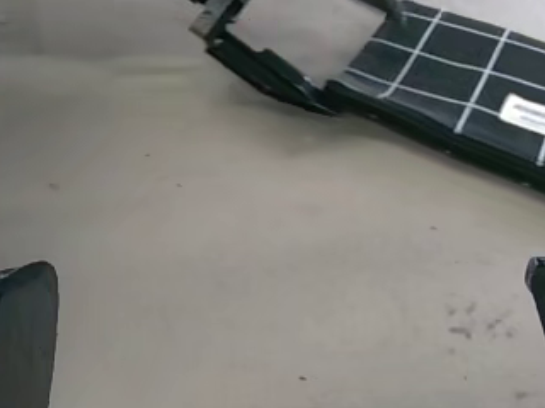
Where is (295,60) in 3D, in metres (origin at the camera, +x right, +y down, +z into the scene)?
(0.012, -0.077, 0.365)

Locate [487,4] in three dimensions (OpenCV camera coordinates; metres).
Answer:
(0.130, -0.122, 0.420)

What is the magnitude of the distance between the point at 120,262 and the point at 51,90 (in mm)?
122

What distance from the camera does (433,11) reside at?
0.391 metres

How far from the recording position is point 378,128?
32.8 centimetres

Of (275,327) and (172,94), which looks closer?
(275,327)

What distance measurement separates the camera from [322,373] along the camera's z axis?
0.233 m

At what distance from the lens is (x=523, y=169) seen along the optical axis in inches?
11.99

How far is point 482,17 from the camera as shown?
1.333ft

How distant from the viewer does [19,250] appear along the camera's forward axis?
26.2 centimetres

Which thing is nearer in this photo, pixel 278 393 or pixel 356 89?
pixel 278 393

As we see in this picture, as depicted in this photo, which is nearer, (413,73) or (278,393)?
(278,393)

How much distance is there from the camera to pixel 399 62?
13.72 inches

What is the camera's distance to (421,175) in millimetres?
307

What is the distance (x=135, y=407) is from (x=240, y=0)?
193 mm

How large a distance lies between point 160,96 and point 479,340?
18.9cm

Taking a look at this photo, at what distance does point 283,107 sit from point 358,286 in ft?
0.364

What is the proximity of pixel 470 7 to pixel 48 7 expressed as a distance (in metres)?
0.253

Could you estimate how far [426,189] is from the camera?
0.301 m

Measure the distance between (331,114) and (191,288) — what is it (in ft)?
0.403

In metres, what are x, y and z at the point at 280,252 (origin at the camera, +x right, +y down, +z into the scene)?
(0.003, 0.020, 0.270)
